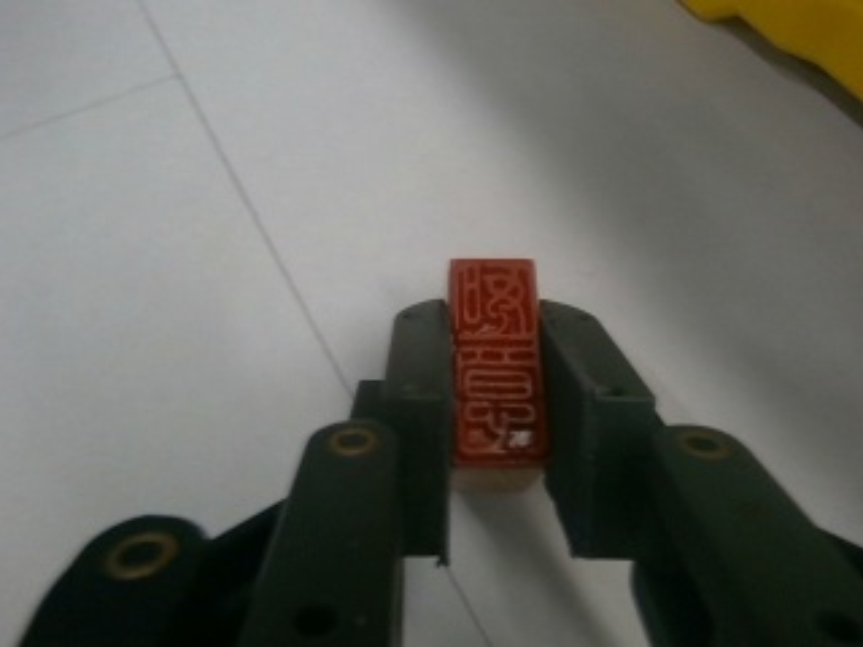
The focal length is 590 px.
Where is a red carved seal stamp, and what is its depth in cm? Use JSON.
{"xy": [492, 376], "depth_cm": 8.9}
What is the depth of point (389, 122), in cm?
14.4
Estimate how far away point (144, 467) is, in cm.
10.7
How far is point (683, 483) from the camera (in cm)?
6.4
